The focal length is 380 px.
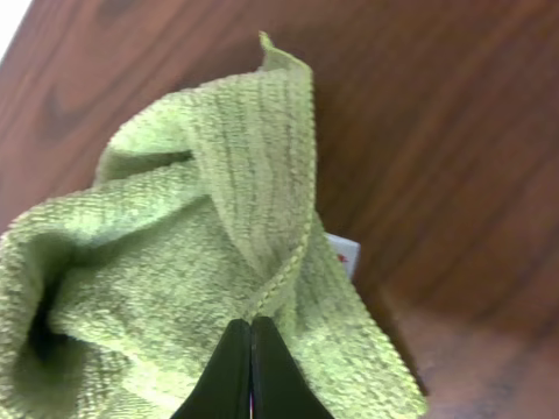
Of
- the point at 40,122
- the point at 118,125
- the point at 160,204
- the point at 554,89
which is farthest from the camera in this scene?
the point at 40,122

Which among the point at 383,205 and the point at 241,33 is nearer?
the point at 383,205

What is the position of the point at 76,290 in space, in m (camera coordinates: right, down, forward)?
(-0.080, 0.032, 0.142)

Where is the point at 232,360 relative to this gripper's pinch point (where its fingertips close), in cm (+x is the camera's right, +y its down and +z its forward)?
(0.0, -0.6, -2.5)

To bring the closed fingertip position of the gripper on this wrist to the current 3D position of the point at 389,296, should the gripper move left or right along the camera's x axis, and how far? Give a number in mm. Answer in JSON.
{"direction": "right", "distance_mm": 44}

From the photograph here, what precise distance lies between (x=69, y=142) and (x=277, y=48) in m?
0.132

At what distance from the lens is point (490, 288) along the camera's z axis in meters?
0.112

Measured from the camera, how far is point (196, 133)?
127 mm

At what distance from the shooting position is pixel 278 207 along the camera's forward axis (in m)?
0.126

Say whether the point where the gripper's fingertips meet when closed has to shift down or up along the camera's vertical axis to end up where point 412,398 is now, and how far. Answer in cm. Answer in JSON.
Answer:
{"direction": "down", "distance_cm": 2.2}

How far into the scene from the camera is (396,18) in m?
0.127

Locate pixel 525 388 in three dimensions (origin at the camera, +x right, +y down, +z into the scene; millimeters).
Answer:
(66, 48, 108)

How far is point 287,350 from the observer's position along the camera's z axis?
0.246 ft

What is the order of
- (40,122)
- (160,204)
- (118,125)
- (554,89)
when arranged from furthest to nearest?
(40,122)
(118,125)
(160,204)
(554,89)

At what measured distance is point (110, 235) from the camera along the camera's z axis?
14.3cm

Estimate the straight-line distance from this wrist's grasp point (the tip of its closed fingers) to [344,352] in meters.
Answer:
0.041

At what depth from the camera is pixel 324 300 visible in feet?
0.410

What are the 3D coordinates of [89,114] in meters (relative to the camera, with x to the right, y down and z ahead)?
(-0.103, -0.051, 0.195)

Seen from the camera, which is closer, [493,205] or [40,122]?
[493,205]

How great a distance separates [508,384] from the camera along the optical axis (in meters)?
0.109

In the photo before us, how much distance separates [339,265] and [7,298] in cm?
11.4

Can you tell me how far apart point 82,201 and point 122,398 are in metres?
0.078

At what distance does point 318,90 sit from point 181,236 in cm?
7.5

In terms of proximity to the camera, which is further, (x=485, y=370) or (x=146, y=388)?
(x=146, y=388)

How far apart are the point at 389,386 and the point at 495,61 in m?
0.101

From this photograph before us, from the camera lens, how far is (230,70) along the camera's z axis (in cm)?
15.6

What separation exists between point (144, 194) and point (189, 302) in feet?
0.141
